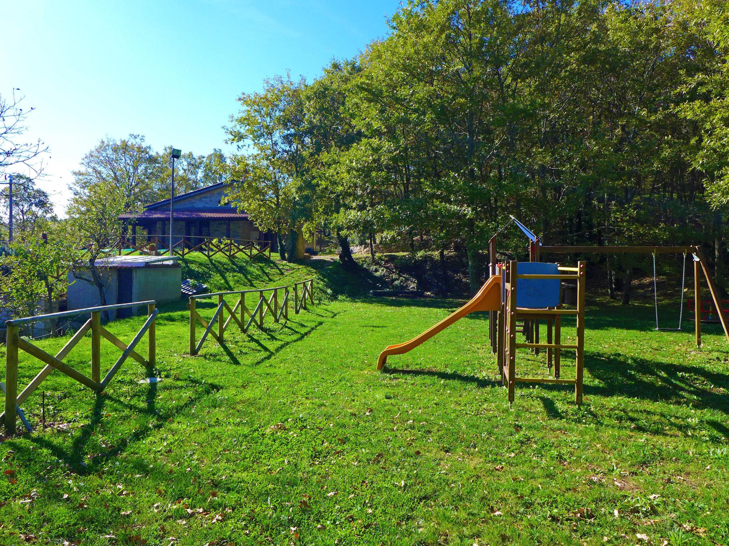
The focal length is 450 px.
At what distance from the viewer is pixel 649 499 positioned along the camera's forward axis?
410 cm

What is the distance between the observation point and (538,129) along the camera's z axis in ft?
69.4

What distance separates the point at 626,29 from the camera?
60.0 ft

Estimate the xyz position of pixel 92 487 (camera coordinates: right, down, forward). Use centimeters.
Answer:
(-245, 194, 406)

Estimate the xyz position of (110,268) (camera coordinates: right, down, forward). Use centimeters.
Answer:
(-1020, -18, 1805)

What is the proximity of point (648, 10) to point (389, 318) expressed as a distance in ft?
56.2

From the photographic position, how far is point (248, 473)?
14.7 ft

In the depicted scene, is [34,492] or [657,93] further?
[657,93]

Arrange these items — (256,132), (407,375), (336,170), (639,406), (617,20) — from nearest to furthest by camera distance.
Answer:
1. (639,406)
2. (407,375)
3. (617,20)
4. (336,170)
5. (256,132)

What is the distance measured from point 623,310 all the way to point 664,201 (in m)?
4.93

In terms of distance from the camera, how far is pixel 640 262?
21.9 m

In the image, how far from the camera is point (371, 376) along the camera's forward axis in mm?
8125

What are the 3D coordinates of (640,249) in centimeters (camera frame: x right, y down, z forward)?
(624, -54, 1018)

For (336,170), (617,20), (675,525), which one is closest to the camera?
(675,525)

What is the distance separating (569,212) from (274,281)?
49.7 ft

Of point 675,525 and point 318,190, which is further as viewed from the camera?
point 318,190

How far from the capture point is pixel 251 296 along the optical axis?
2038 cm

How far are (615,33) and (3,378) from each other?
23.1 m

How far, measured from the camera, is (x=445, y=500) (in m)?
4.06

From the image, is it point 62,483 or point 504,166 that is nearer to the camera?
point 62,483

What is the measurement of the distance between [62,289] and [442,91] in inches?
678

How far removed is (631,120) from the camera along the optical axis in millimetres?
18672

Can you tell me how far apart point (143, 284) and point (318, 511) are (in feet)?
55.7
